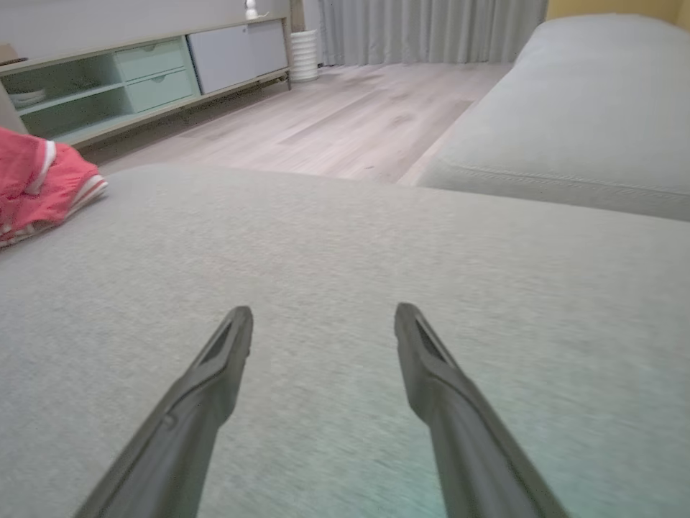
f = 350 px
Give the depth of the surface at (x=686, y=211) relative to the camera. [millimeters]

383mm

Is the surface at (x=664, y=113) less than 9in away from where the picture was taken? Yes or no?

no

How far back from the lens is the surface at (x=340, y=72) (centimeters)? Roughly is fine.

338cm

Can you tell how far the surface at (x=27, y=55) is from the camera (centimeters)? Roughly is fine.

159cm

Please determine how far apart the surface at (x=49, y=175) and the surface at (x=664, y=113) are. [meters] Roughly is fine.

0.74m

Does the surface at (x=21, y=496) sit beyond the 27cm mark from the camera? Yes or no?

no

